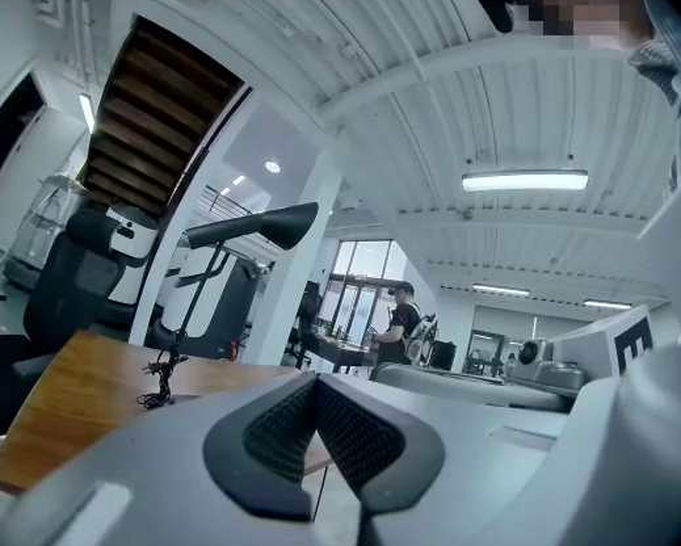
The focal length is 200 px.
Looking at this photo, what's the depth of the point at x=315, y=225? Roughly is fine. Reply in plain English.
From where the picture was taken, the point at x=315, y=225 is about 1.62 metres away.
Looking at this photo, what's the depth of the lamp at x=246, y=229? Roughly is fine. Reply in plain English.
From where the picture was taken, the lamp at x=246, y=229 is about 0.40 metres away.
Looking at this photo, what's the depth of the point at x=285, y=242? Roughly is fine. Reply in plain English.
From where the picture was taken, the point at x=285, y=242 is about 0.46 metres away.
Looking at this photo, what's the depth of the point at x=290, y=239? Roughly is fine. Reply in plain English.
From where the picture was taken, the point at x=290, y=239 is about 0.46 metres away.
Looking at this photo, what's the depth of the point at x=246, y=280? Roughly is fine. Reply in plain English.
From where the picture was taken, the point at x=246, y=280 is about 1.62 metres away.
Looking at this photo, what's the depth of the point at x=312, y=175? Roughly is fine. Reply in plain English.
From where the picture was taken, the point at x=312, y=175 is about 1.77 metres away.
